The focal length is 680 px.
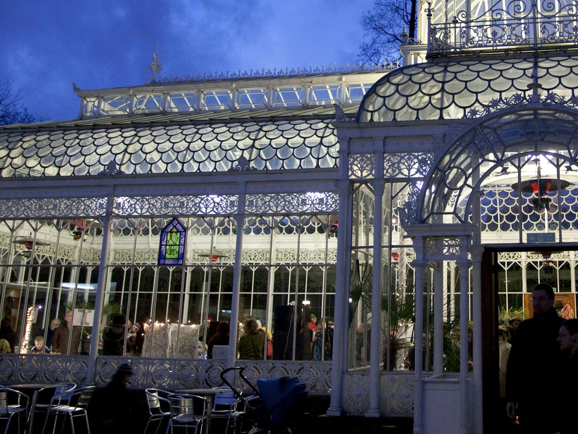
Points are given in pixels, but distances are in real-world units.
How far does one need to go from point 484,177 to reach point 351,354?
3.34m

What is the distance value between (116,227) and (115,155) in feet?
4.29

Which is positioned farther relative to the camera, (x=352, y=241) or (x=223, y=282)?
(x=223, y=282)

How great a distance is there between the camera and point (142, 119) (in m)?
15.5

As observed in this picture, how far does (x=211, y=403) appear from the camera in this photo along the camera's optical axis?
38.6 feet

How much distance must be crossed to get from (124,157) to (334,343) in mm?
5857

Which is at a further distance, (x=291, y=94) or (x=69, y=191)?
(x=291, y=94)

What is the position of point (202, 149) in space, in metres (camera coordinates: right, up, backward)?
(-1.51, 1.25, -12.71)

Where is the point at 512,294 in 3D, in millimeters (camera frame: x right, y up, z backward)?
(3761, -1317, -11354)

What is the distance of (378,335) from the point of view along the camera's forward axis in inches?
368

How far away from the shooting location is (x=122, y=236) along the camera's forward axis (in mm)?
18208

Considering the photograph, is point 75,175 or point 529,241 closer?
point 529,241

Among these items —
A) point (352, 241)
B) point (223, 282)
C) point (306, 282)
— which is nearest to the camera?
point (352, 241)

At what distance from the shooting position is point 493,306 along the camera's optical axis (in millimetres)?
9520

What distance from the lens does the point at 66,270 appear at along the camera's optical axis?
1847cm

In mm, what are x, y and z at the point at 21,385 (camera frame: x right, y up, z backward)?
(-4220, -2647, -12584)

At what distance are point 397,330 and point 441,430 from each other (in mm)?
2024

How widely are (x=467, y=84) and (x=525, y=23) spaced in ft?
7.63

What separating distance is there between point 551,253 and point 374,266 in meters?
3.06

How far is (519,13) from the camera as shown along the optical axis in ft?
38.3

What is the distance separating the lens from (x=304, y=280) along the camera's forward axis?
45.8 feet

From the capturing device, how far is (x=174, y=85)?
56.2 ft

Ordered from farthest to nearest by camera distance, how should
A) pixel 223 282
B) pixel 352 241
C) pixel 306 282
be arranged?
1. pixel 223 282
2. pixel 306 282
3. pixel 352 241
